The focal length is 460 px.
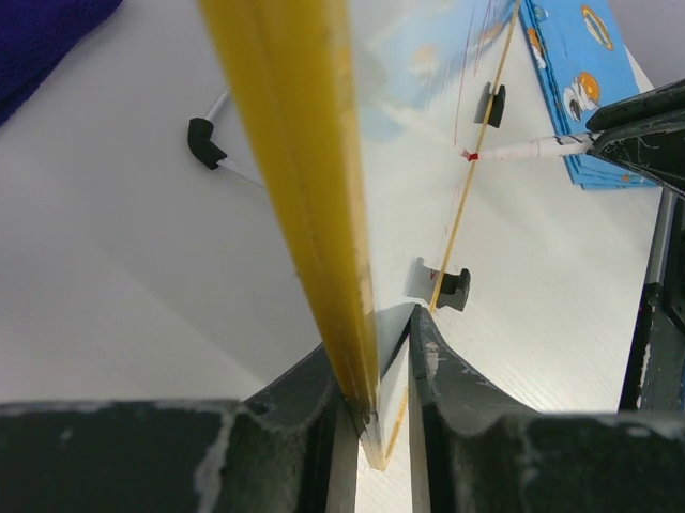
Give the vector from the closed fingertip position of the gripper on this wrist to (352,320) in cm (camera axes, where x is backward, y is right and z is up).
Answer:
(7.4, -1.1, 0.9)

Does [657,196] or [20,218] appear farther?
[657,196]

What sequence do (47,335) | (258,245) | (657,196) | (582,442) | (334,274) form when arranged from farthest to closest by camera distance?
(657,196)
(258,245)
(47,335)
(334,274)
(582,442)

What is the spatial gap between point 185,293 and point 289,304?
5.0cm

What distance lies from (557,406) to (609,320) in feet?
0.369

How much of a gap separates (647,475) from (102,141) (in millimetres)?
236

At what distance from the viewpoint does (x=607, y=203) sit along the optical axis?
0.423 m

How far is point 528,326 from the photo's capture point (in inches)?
12.51

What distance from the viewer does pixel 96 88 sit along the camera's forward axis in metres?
0.222

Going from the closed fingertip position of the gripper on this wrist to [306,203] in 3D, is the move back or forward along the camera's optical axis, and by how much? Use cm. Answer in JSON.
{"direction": "back", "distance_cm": 9.0}

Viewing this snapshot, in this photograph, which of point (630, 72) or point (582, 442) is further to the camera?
point (630, 72)

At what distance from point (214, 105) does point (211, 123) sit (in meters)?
0.013

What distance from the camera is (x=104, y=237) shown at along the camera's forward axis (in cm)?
20.5

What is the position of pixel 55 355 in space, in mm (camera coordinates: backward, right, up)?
(-185, -108, -37)

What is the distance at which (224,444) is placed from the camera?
0.033 m

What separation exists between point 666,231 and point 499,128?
0.249 metres

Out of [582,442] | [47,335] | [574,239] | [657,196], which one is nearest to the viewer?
[582,442]

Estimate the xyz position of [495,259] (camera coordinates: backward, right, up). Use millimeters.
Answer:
(-320, 109, -2)

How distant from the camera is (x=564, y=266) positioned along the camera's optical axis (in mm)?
360

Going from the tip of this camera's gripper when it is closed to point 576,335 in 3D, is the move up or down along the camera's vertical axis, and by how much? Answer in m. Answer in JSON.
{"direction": "down", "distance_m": 0.043}

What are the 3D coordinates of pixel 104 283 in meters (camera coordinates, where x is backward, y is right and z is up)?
(-0.200, -0.098, -0.011)

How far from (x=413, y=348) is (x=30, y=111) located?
197 mm

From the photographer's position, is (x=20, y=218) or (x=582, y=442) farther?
(x=20, y=218)

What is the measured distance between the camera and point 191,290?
21.6 centimetres

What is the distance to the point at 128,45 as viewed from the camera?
0.236 metres

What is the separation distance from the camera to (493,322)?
30.2cm

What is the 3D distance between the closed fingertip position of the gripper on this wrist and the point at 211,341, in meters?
0.098
